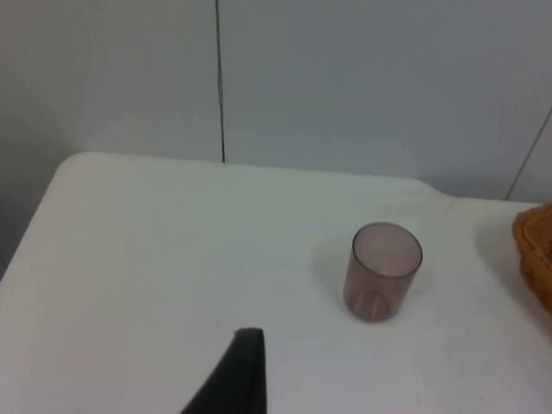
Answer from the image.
* **more remote of the point at 456,239 and the point at 498,351:** The point at 456,239
* **deeper of the point at 433,270 and the point at 361,179:** The point at 361,179
* **camera range to the point at 84,290:** 58 cm
* **the point at 55,316 distance to camera:** 56 cm
* **the point at 523,319 depth value:** 59 cm
* **straight-line distance the point at 84,290 to the point at 456,239:** 45 cm
